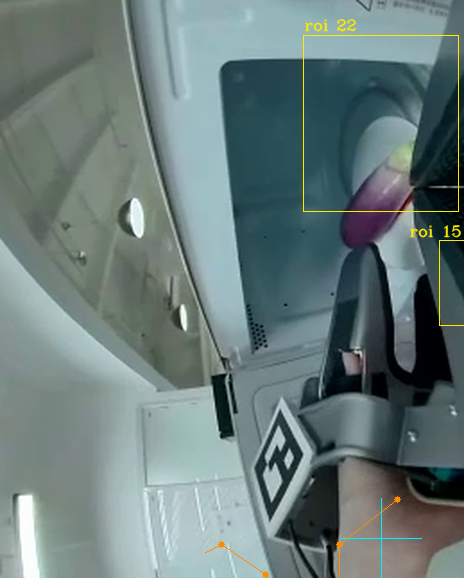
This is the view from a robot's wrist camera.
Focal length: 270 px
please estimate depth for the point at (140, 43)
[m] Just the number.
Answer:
0.071
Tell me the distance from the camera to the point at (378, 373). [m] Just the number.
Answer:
0.157
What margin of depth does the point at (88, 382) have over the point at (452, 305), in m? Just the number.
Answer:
3.088
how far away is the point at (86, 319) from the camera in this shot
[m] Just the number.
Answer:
2.081
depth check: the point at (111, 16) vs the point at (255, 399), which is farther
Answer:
point at (111, 16)
